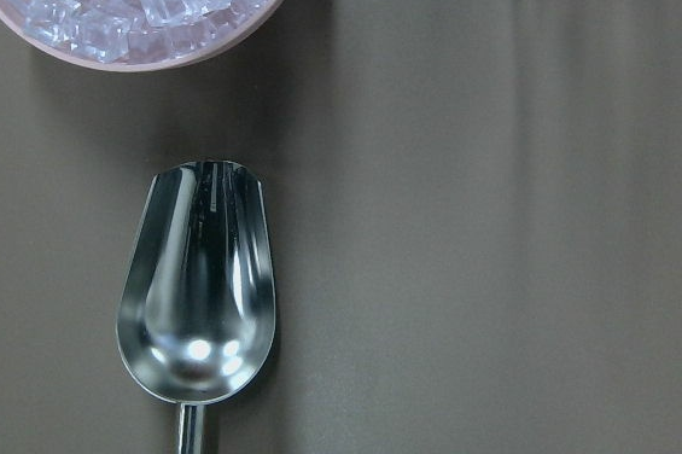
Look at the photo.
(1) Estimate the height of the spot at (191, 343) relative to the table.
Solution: About 2.8 cm.
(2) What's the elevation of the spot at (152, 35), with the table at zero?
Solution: About 7.5 cm.
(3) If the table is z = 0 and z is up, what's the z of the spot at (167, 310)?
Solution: About 3.0 cm.
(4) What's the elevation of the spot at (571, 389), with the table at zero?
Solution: About 0.0 cm.
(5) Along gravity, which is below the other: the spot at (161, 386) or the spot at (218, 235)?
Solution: The spot at (218, 235).
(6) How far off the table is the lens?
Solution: About 37.0 cm.
